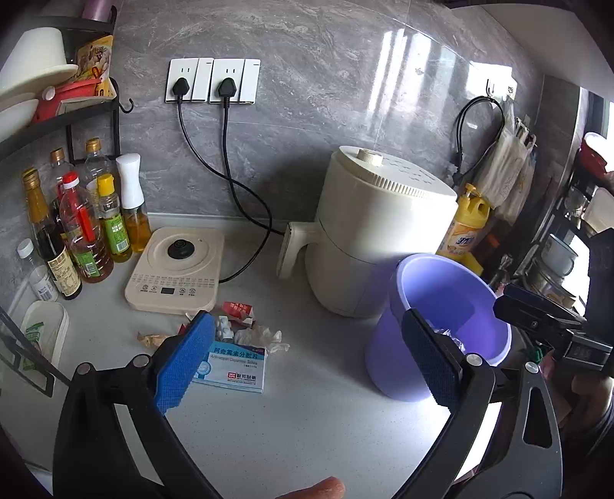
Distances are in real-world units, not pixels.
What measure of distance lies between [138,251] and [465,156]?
0.839 m

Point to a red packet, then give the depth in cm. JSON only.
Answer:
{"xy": [238, 307], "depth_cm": 36.5}

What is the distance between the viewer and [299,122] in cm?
41.3

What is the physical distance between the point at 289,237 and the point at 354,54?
377 millimetres

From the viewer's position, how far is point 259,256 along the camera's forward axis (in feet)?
1.645

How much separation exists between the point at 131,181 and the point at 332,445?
0.543 meters

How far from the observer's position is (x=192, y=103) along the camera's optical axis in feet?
1.141

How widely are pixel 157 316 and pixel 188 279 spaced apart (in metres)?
0.088

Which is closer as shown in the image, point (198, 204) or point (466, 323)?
point (466, 323)

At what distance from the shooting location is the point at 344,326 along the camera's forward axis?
0.396m

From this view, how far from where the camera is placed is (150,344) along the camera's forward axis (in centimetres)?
25.7

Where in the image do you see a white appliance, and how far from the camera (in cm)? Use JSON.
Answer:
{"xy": [379, 238], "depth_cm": 30.8}

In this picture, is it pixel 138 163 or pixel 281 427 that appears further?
pixel 138 163

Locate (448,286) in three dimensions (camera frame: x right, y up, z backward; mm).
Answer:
(235, -66, -337)

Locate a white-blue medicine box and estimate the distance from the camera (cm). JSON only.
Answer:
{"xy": [234, 362], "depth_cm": 28.1}

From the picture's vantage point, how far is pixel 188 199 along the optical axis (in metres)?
0.468

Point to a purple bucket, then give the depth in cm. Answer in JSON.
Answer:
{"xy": [456, 292], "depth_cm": 32.9}

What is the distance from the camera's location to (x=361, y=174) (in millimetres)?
292

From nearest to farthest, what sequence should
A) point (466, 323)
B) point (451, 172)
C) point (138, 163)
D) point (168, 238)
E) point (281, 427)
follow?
point (281, 427) → point (466, 323) → point (138, 163) → point (168, 238) → point (451, 172)

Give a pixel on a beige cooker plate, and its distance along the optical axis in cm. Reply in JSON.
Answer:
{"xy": [176, 268], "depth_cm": 38.5}

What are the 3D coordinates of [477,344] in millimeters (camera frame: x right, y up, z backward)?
(264, -150, -270)

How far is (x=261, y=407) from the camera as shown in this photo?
256 millimetres
